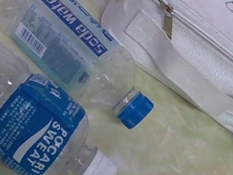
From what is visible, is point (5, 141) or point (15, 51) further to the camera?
point (15, 51)

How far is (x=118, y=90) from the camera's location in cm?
28.1

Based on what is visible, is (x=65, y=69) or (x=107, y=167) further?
(x=65, y=69)

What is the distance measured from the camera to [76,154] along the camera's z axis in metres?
0.22

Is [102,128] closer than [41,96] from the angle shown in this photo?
No

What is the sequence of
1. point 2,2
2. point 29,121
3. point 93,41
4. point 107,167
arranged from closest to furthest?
point 29,121, point 107,167, point 93,41, point 2,2

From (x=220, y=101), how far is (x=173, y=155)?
77 millimetres

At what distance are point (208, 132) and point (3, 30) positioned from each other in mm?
253

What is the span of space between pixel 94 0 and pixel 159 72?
0.13 m

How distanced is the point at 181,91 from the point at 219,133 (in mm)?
73

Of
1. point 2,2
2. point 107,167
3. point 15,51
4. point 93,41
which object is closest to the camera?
point 107,167

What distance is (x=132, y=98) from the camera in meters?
0.29

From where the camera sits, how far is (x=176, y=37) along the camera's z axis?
0.35 metres

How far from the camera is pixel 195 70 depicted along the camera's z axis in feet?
1.14

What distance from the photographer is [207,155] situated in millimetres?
367

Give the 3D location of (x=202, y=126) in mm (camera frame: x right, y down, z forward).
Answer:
(101, 46, 393)

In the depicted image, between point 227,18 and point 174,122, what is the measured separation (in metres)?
0.13

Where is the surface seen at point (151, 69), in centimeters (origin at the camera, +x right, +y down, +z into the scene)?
(4.0, -2.0, 38.5)

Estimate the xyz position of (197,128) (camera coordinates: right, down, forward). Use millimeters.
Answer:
(94, 47, 387)

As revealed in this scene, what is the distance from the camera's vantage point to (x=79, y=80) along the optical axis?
0.28 metres

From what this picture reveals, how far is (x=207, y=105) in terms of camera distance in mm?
363

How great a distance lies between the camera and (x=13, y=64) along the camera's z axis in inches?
8.87

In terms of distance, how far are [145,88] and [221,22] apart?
4.25 inches
